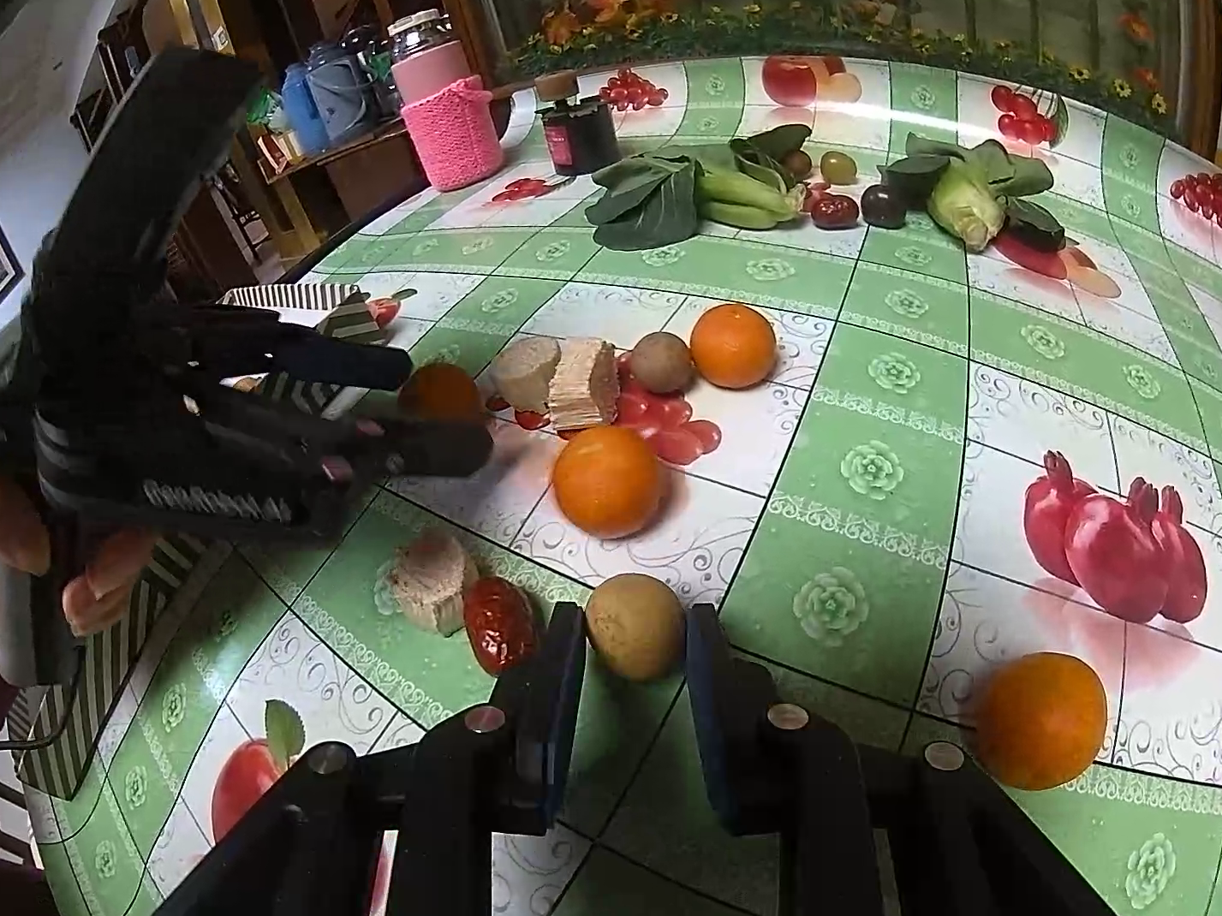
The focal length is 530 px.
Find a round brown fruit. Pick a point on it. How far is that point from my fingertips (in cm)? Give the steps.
Where the fingertips would meet: pixel (635, 628), depth ≈ 12.9 cm
Round brown fruit: pixel (634, 625), depth ≈ 10.9 cm
Forward = object depth - fingertip depth = 10.9 - 12.9 = -2.0 cm
Right of the fingertips ≈ 0.0 cm
Down from the fingertips ≈ -0.6 cm
Distance = √(forward² + right² + down²) = √((-2.0)² + 0.0² + (-0.6)²) = 2.1 cm
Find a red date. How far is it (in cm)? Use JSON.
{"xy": [496, 622], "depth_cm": 12.9}
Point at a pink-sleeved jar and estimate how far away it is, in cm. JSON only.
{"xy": [450, 124], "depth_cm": 36.8}
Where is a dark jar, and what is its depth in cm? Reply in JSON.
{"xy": [579, 133], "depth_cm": 34.5}
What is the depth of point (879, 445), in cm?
15.8
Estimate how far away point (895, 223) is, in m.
0.244
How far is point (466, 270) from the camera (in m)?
0.292
